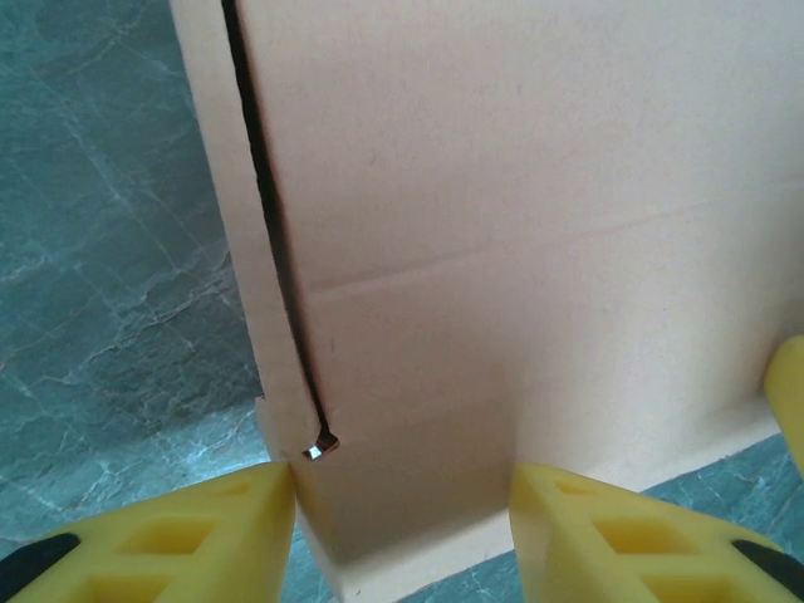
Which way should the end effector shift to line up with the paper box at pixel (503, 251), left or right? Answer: Pretty sure it's right.
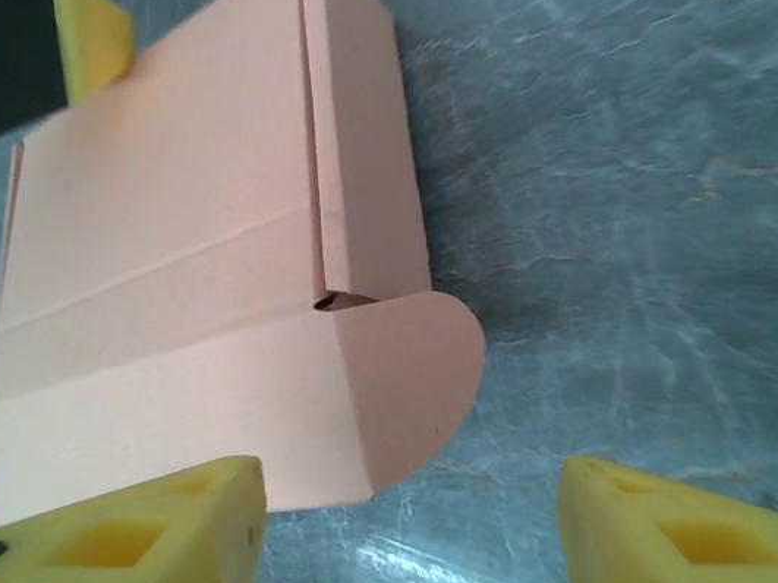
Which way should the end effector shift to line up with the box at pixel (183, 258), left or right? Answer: Pretty sure it's left.
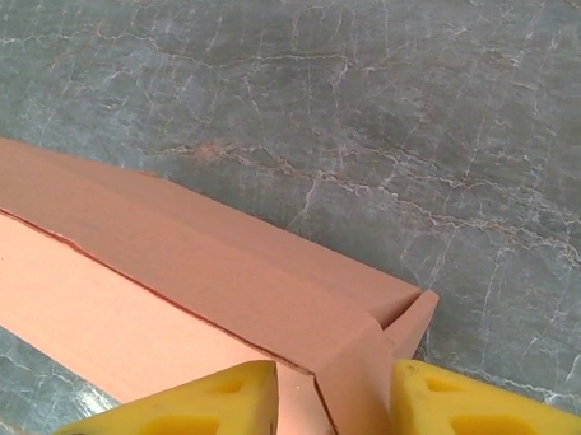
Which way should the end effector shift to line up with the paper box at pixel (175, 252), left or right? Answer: Pretty sure it's left.
